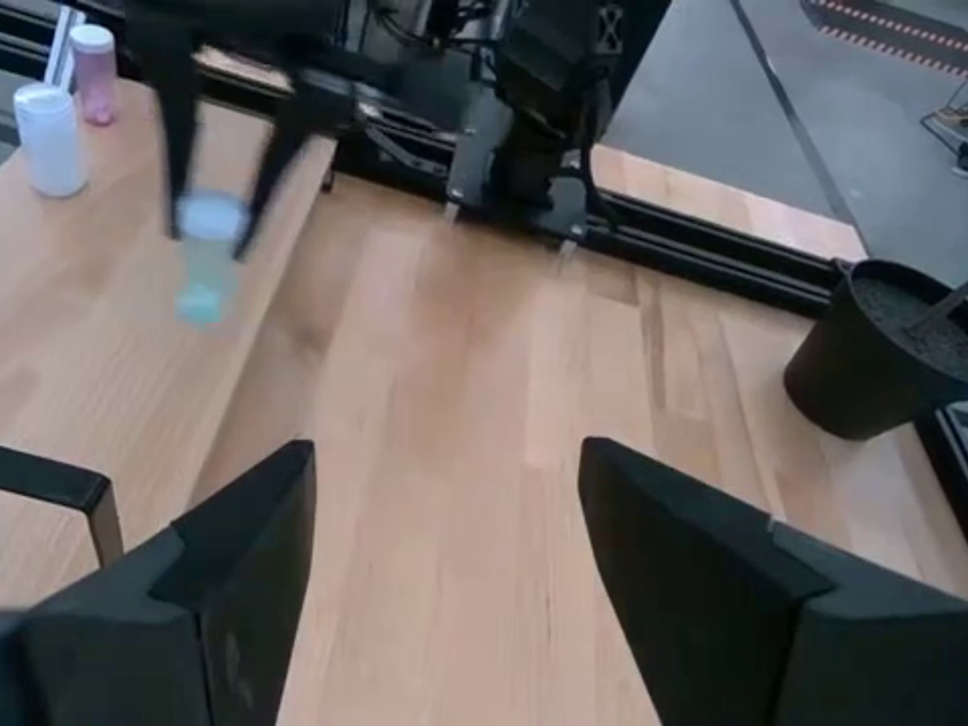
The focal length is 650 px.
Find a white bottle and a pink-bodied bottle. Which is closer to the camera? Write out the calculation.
White bottle: at (43, 101), depth ≈ 38.0 cm
Pink-bodied bottle: at (91, 39), depth ≈ 43.5 cm
Compare the depths: 38.0 < 43.5
Answer: white bottle
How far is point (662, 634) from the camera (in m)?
0.084
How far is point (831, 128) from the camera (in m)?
3.052
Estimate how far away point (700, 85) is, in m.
2.998
